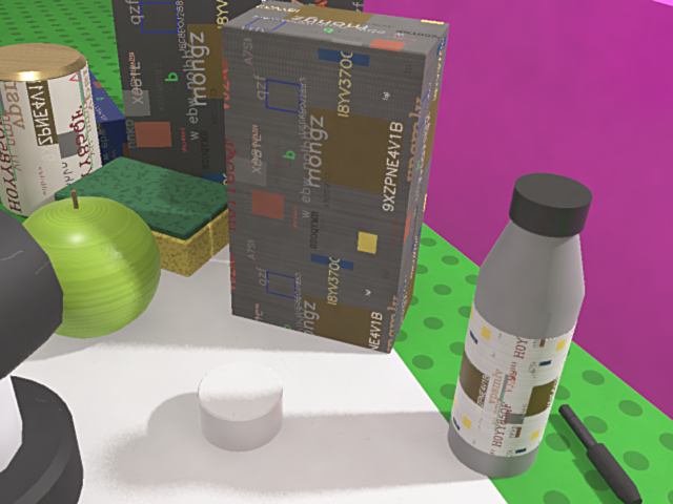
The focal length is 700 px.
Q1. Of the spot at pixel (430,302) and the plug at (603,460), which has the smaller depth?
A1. The plug at (603,460).

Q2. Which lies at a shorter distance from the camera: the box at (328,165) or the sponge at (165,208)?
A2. The box.

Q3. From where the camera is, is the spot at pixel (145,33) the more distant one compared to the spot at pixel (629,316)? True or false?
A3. False.

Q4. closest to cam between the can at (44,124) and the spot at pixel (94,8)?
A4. The can at (44,124).

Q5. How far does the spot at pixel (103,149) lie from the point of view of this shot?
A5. 22.9 inches.

